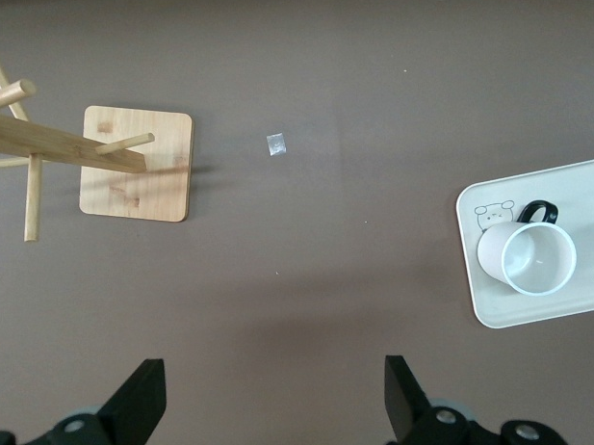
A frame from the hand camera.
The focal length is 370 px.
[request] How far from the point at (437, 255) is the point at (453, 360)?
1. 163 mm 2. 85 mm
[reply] 1
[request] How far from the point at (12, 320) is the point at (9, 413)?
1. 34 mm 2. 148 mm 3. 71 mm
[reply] 2
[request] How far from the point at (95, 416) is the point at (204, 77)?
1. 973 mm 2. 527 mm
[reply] 2
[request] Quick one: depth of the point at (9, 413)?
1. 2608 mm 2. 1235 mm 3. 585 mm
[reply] 3
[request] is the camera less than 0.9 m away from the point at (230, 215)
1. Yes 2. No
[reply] 1
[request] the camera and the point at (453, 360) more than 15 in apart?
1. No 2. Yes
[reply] 2
